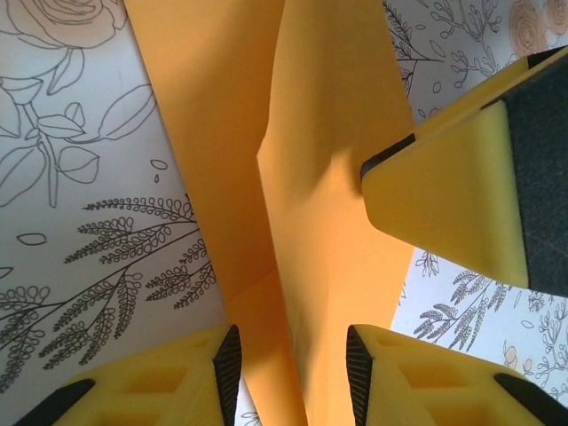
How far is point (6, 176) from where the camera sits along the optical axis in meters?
0.08

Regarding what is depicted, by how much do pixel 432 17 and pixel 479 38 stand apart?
0.04 m

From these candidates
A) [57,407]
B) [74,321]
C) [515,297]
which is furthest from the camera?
[515,297]

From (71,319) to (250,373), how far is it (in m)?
0.05

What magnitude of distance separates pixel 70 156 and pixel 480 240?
3.74 inches

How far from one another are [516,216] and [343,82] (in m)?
0.08

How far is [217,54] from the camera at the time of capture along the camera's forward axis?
0.338 feet

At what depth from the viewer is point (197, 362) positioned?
7.0cm

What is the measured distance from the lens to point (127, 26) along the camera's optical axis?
0.299ft

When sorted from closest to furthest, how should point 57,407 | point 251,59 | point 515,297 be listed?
1. point 57,407
2. point 251,59
3. point 515,297

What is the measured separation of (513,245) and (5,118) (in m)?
0.11

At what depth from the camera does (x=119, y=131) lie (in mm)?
90

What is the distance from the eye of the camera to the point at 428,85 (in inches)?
5.92

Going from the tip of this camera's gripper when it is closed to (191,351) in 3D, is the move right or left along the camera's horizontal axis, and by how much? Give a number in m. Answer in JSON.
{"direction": "left", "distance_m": 0.023}

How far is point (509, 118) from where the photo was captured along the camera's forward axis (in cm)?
5.9

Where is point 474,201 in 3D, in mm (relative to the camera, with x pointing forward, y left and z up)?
(66, -36, 2)

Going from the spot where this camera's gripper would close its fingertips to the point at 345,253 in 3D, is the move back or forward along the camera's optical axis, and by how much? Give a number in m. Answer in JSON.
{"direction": "forward", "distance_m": 0.032}

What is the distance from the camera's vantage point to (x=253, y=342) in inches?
4.25

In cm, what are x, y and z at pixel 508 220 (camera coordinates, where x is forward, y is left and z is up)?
(6.3, -4.0, -0.1)

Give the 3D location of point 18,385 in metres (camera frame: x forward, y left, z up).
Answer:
(0.080, 0.063, -0.040)

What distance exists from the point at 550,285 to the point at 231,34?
0.339 ft

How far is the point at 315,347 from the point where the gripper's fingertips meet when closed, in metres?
0.02

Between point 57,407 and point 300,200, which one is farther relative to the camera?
point 300,200

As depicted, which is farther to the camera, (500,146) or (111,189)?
(111,189)

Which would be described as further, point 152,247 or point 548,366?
point 548,366

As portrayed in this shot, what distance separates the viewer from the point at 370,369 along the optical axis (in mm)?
68

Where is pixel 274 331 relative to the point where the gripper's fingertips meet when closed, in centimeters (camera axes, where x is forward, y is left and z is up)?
(1.7, 0.6, -0.4)
